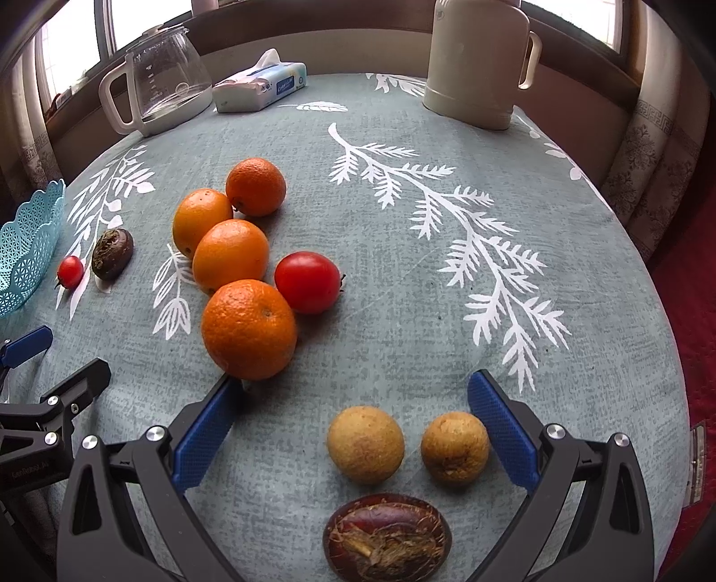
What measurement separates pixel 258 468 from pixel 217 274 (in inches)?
3.34

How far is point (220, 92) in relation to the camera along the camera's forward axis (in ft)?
0.908

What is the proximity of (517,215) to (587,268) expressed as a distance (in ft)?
0.216

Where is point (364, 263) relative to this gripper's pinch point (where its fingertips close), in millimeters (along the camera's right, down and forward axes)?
(4, -53, 13)

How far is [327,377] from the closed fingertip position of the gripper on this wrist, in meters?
0.023

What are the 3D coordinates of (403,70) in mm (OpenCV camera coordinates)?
(100, -464, 422)

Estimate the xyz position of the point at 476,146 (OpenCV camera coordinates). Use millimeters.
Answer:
(118, -146, 222)

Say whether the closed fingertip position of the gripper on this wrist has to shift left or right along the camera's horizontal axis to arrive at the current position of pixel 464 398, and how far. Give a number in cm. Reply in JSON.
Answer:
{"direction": "right", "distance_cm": 4.5}

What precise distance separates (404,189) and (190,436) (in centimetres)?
18.2

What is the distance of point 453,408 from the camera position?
0.102m

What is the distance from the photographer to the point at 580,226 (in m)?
0.164

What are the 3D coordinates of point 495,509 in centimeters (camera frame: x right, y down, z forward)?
(5.6, 8.6, 7.4)

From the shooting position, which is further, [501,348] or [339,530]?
[501,348]

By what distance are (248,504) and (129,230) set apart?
222 millimetres

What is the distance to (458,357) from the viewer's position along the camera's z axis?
0.113 metres

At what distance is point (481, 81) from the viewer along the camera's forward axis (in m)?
0.221

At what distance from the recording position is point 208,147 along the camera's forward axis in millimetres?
231

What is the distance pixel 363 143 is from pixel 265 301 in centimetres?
18.2

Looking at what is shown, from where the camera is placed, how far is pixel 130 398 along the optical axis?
97 mm

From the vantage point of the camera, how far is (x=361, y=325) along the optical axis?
0.404 ft

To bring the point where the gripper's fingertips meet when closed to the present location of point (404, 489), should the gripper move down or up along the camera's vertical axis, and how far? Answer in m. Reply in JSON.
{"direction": "down", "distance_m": 0.037}

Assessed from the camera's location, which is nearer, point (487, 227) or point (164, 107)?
point (487, 227)

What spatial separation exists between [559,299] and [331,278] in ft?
0.425

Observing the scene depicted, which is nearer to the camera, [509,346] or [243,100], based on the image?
[509,346]

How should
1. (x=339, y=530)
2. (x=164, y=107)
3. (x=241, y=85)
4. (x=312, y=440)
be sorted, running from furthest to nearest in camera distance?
(x=164, y=107) → (x=241, y=85) → (x=312, y=440) → (x=339, y=530)

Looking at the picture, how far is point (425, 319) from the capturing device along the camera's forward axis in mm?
124

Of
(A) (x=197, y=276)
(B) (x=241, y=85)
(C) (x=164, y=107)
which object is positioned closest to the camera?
(A) (x=197, y=276)
